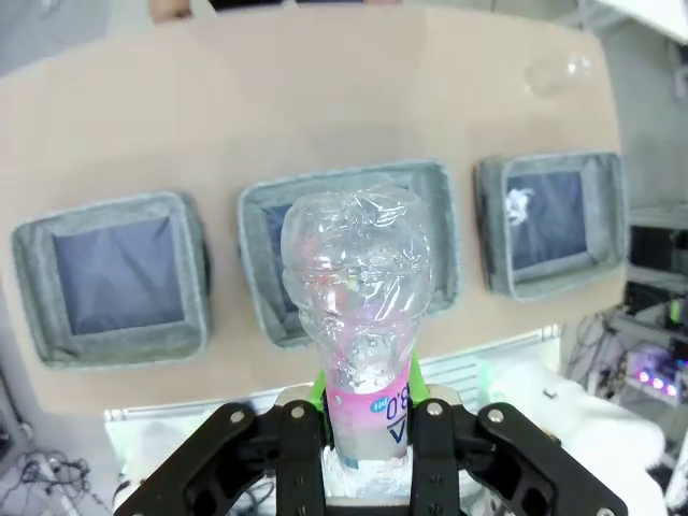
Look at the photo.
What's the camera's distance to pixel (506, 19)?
57.3 cm
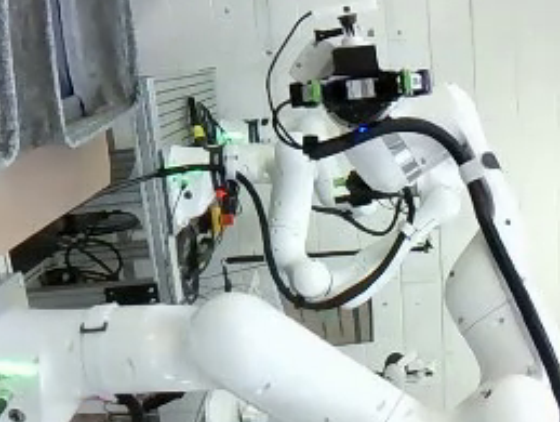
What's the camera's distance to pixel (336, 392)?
84.9 cm
